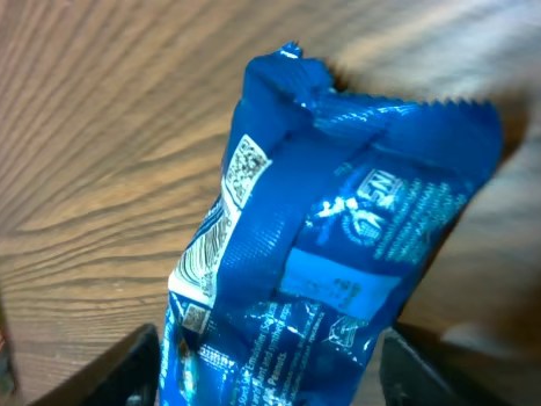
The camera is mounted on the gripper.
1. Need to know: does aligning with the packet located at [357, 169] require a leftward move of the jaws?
no
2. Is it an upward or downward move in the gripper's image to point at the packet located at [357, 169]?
The gripper should go up.
